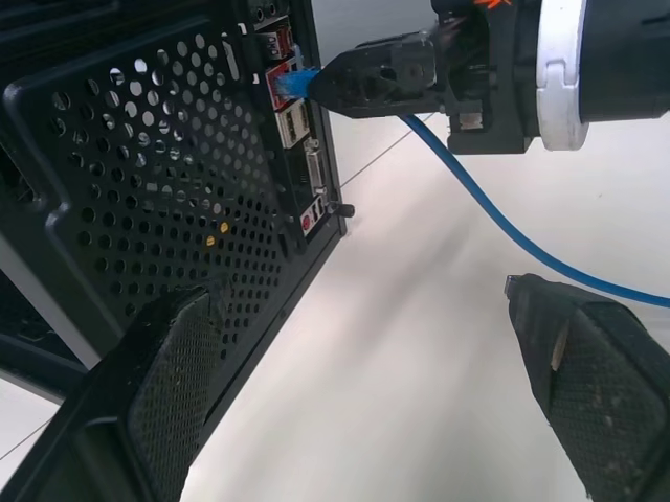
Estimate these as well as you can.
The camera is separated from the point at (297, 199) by 24.3 cm.
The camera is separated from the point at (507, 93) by 13.0 cm.
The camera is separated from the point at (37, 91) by 11.0 cm.
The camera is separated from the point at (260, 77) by 19.5 cm.
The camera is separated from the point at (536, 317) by 8.6 cm.
